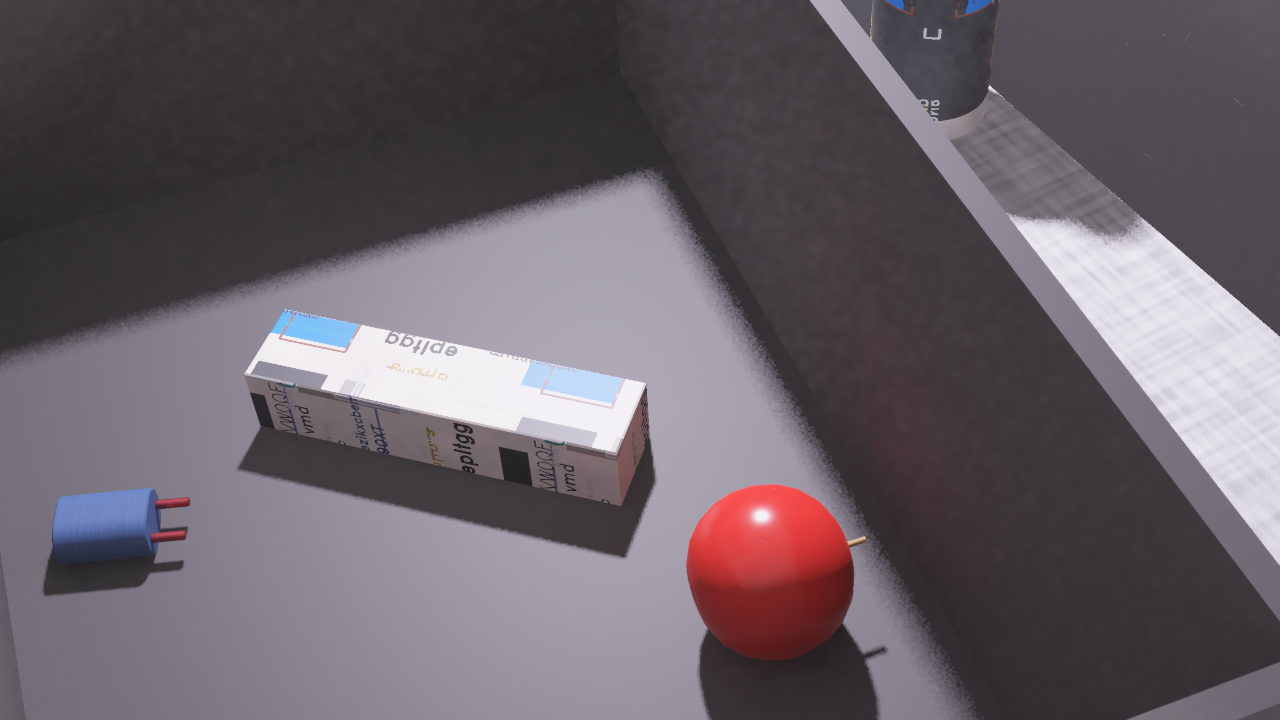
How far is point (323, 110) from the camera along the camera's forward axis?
0.95 metres

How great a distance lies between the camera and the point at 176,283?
0.91 m

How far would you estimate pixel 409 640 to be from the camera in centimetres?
75.3

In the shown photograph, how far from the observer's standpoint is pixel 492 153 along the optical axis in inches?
38.10

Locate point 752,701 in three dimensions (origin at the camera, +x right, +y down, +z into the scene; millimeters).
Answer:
(47, 141, 725)

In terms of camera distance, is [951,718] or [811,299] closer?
[951,718]

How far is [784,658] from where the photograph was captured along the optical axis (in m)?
0.72

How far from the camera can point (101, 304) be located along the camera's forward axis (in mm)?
902

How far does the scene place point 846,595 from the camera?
0.71 meters

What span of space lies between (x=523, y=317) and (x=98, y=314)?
21.9 centimetres

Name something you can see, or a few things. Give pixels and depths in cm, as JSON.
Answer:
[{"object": "plug", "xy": [111, 525], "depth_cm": 77.6}]

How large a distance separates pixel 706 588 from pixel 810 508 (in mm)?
53

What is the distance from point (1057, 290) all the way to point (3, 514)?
1.644 ft

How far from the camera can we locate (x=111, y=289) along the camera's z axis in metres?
0.91

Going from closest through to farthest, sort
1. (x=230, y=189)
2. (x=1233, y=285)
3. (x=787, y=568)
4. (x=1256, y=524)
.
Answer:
(x=787, y=568)
(x=1256, y=524)
(x=230, y=189)
(x=1233, y=285)

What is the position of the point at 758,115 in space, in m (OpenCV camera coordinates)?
(0.054, -0.111, 0.792)

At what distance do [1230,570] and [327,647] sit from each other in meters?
0.40
